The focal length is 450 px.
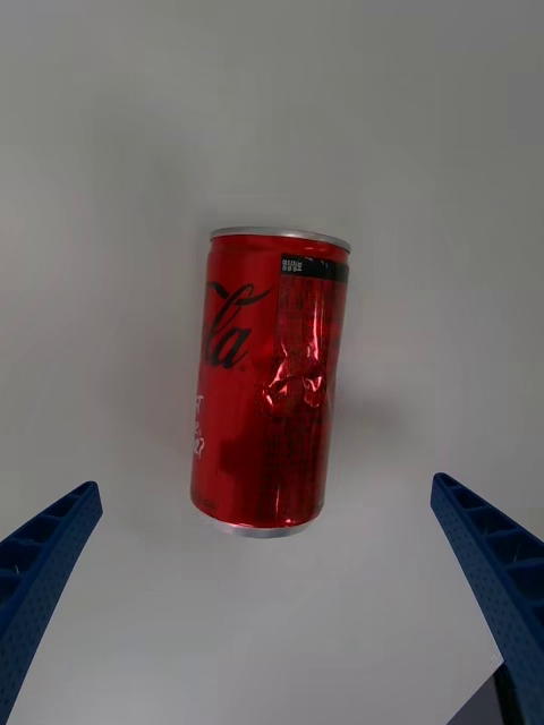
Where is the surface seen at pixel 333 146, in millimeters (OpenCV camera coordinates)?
(26, -90, 183)

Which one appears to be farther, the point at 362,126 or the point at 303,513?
the point at 362,126

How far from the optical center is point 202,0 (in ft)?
0.579

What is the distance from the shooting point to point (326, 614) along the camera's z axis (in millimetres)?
207

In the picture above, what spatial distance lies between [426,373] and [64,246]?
16.5 centimetres

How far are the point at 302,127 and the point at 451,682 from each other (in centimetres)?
26.2

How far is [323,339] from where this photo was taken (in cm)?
14.6

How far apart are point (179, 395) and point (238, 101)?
4.94 inches

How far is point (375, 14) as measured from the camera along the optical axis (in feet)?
0.579

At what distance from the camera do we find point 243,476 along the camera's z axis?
0.147m

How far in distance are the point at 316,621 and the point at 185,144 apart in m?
0.220

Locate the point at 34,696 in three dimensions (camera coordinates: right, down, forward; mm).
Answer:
(-115, 162, 216)

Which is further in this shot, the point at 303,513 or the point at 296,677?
the point at 296,677

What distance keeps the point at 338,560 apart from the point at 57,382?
5.90 inches

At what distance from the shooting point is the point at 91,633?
0.691 ft

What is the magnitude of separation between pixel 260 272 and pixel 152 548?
0.463ft

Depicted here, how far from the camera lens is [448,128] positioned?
181mm

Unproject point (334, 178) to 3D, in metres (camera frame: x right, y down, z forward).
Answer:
(0.027, -0.078, 0.185)

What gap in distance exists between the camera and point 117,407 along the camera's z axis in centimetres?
19.7

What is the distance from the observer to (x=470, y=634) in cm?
20.8
